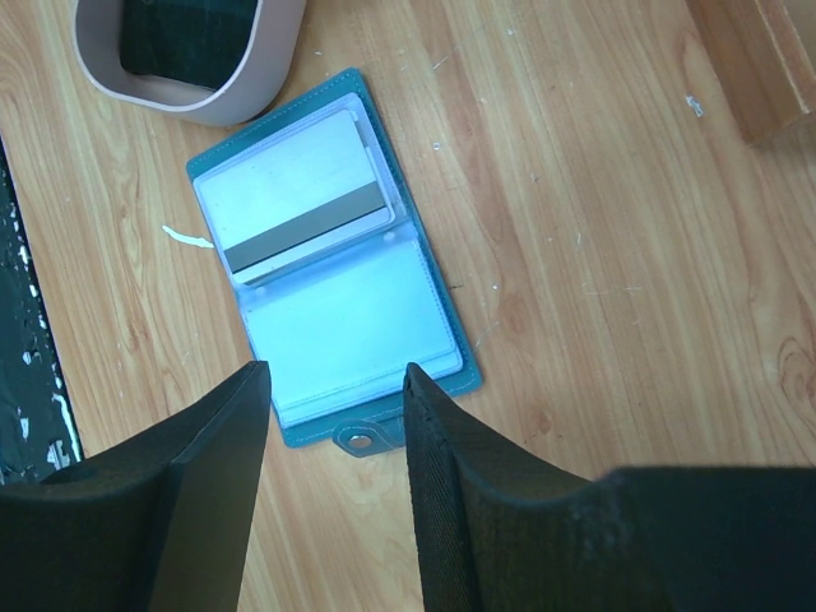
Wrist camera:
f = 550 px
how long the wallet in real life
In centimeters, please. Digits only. 17.2
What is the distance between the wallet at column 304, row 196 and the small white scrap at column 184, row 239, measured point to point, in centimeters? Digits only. 8.0
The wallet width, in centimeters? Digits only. 10.0
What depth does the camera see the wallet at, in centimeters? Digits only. 25.8
